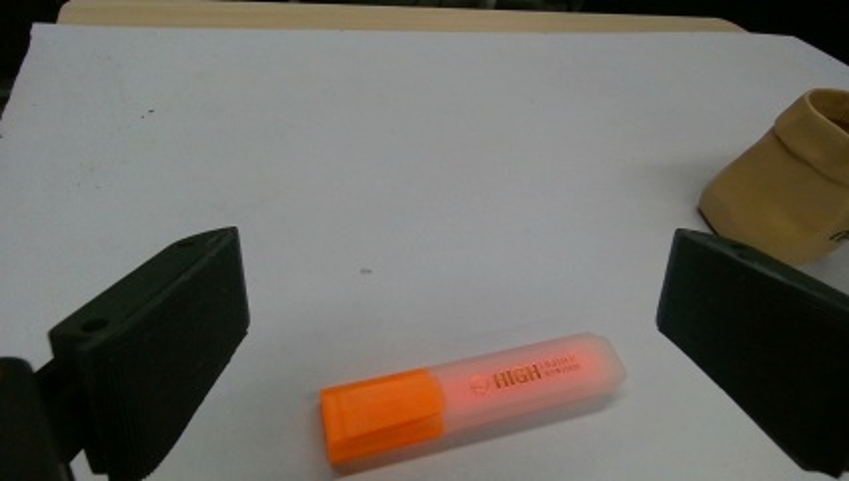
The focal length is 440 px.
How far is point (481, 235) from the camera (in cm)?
22.9
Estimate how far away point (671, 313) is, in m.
0.09
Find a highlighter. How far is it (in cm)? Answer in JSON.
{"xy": [391, 411], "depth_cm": 15.0}
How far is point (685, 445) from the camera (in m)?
0.17
